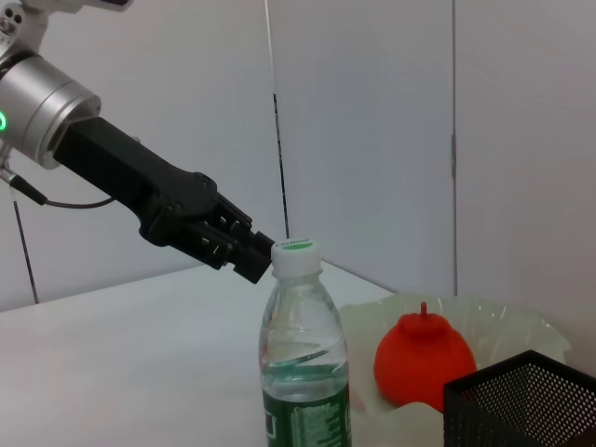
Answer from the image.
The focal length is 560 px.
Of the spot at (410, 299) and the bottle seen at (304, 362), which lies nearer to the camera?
Of the spot at (410, 299) and the bottle seen at (304, 362), the shallower in depth is the bottle seen at (304, 362).

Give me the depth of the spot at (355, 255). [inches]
Along the camera's viewing axis, the spot at (355, 255) is 31.9 inches out.

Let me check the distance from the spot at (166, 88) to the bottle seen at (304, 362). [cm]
Taking depth into account, the spot at (166, 88) and the bottle seen at (304, 362) are 60.3 centimetres apart.

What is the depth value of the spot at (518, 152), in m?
The z-distance from the camera to the spot at (518, 152) is 0.525 metres.

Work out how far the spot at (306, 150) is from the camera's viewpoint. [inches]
From the viewpoint of this photo, the spot at (306, 150) is 34.2 inches away.

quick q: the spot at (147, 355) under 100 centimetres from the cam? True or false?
true

